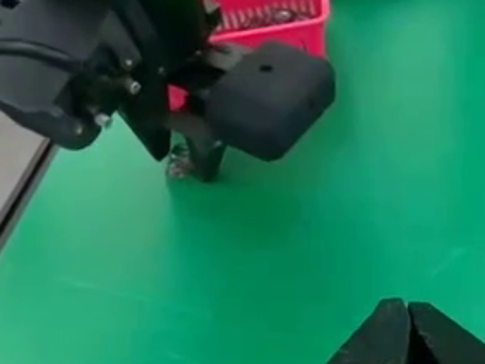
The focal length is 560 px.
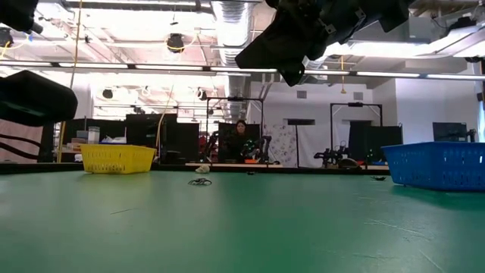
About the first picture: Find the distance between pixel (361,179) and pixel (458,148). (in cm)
6.2 centimeters
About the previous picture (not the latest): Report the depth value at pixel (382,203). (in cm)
30.7 centimeters
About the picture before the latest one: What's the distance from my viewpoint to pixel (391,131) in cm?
34.6 centimeters
